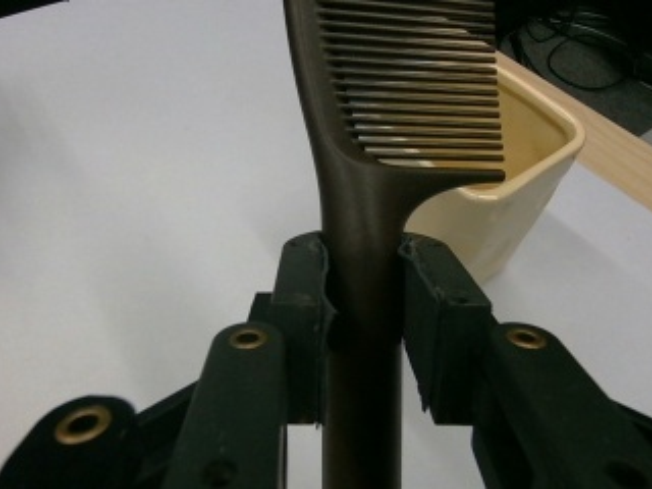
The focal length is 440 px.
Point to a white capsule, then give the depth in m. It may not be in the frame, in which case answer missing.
missing
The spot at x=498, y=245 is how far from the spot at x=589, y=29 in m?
1.90 metres
